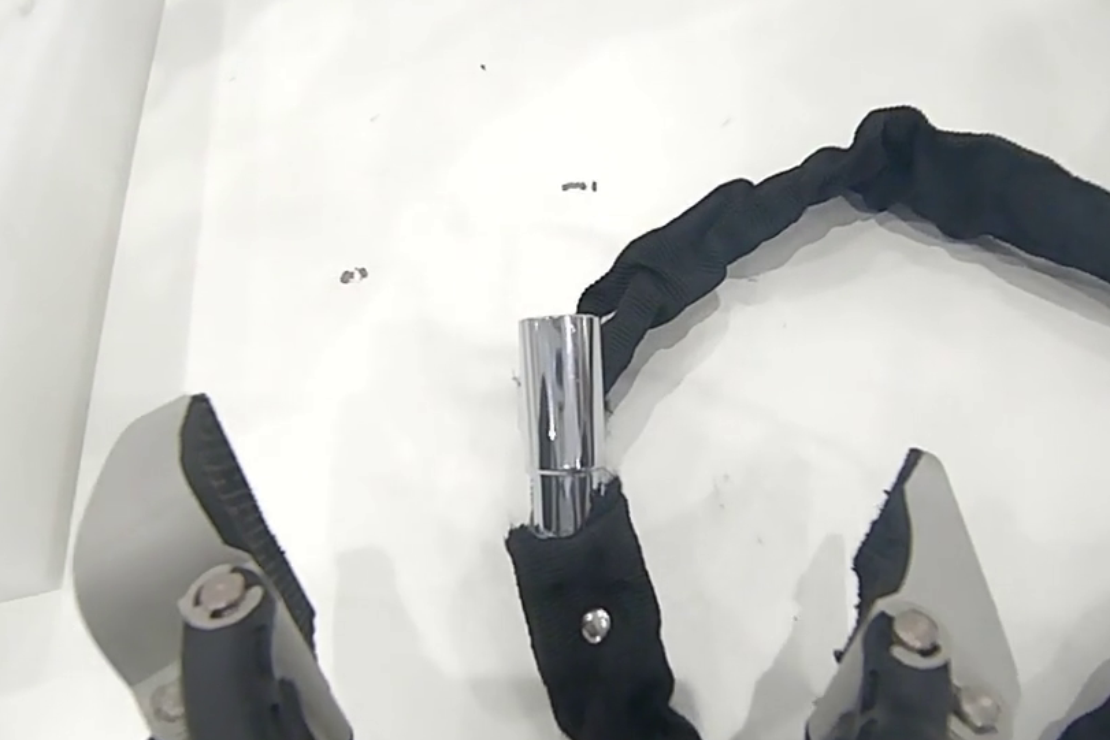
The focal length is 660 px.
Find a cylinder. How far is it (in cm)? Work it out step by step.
Position in the image: (557, 350)
Edge pixels: (526, 427), (604, 422)
Size in the image = √((604 - 526)² + (427 - 422)²) = 78 px
True size ≈ 1.5 cm
Distance = focal length × true size / size in the image = 660 × 1.5 / 78 = 12.7 cm
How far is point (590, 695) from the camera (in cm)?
13.6
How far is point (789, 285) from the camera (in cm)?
19.0
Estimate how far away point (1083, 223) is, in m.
0.161
